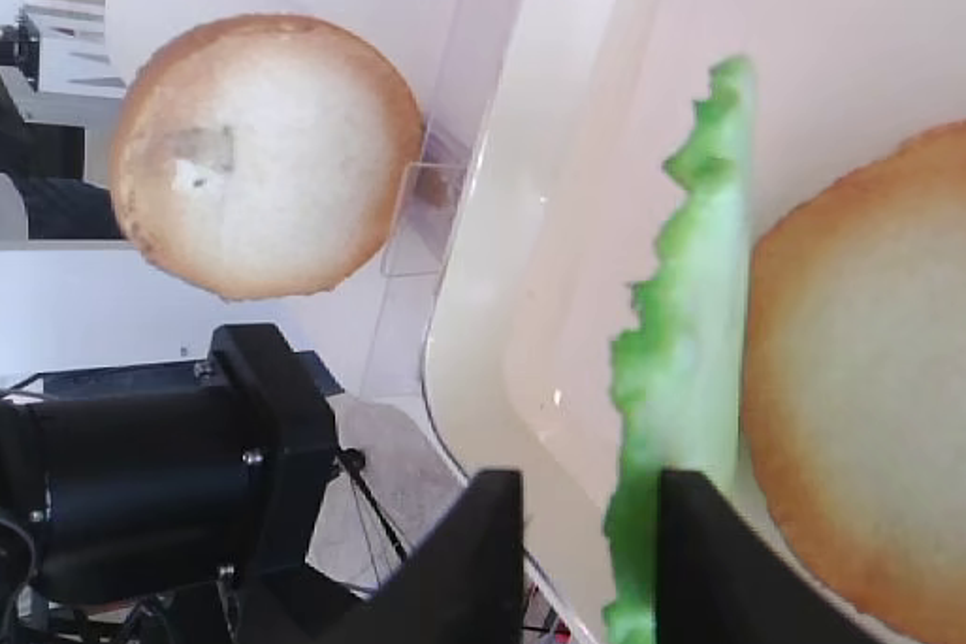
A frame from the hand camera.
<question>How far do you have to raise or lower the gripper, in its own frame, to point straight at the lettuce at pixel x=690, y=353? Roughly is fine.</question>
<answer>up by 2 cm</answer>
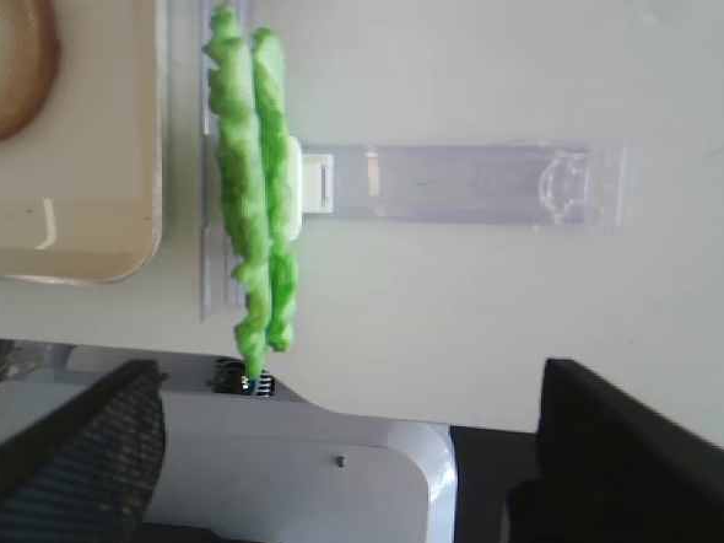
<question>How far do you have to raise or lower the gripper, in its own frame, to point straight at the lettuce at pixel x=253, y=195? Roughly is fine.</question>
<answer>up by 3 cm</answer>
